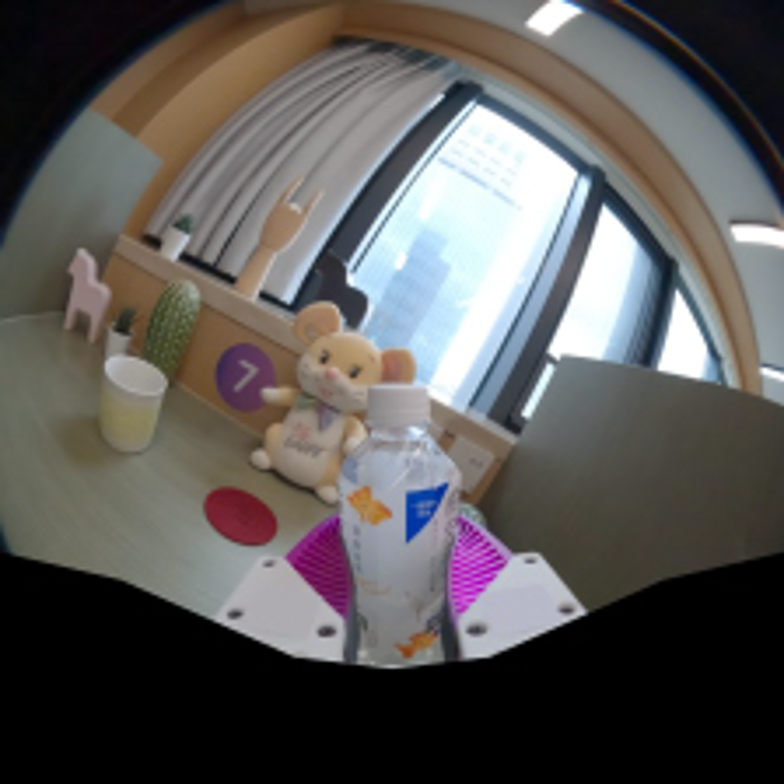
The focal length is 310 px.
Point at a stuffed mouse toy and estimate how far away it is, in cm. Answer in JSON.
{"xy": [337, 372], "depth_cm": 39.8}
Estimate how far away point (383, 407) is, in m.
0.111
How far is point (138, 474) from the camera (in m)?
0.234
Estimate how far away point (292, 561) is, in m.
0.095
